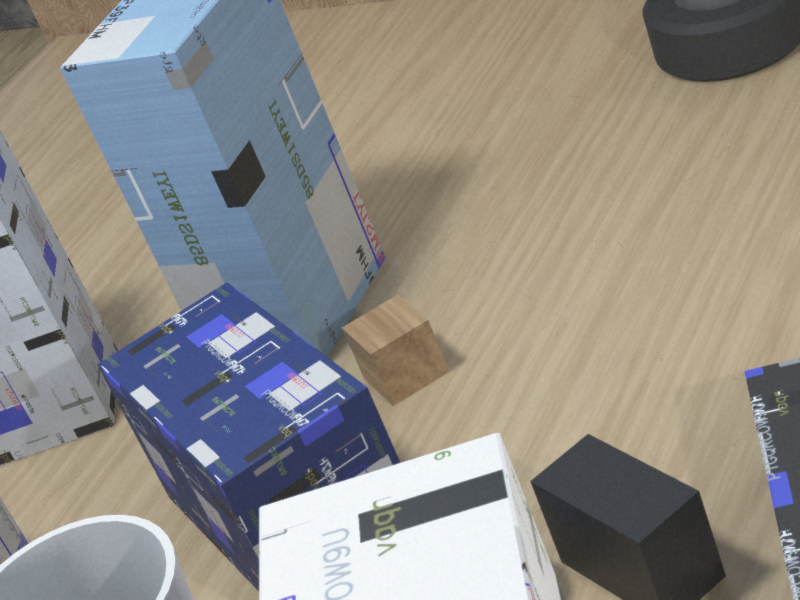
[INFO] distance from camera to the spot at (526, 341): 77 cm
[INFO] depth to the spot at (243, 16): 76 cm
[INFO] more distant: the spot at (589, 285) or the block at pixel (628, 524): the spot at (589, 285)
